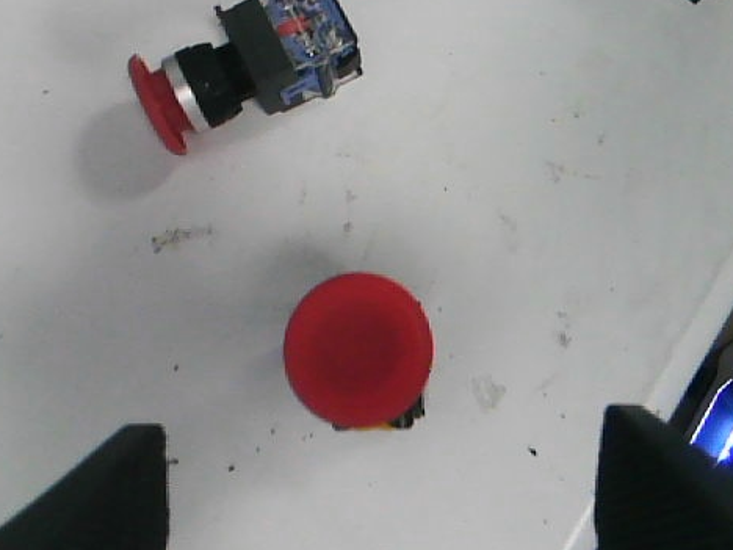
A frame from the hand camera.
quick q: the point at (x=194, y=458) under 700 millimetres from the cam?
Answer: yep
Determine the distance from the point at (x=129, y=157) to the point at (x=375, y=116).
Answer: 99 millimetres
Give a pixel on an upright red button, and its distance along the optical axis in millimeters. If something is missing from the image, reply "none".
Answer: (x=359, y=351), 194 millimetres
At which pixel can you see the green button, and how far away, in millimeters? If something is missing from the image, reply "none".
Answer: none
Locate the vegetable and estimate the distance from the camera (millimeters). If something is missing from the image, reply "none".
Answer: none
